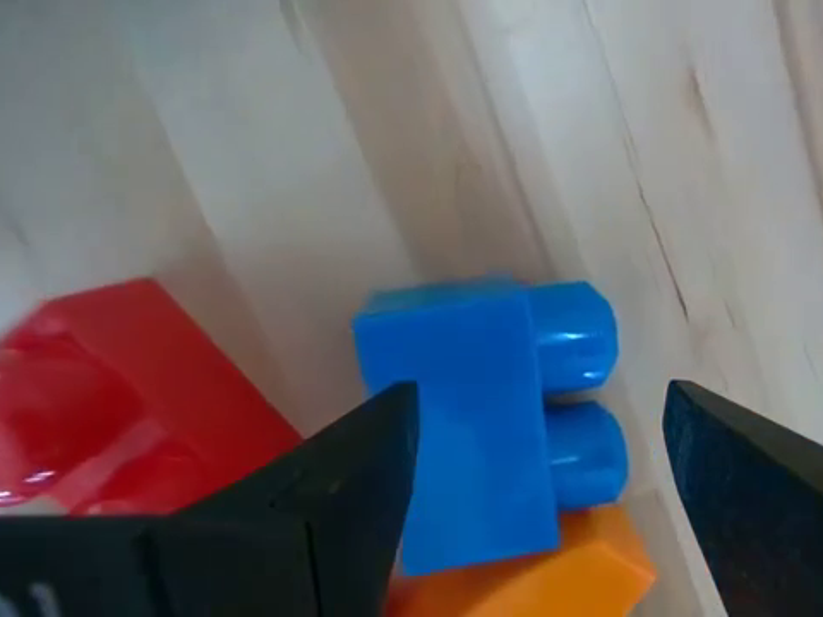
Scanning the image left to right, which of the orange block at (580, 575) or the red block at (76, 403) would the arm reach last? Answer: the orange block
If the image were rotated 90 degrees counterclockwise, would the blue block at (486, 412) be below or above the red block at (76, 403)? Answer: above
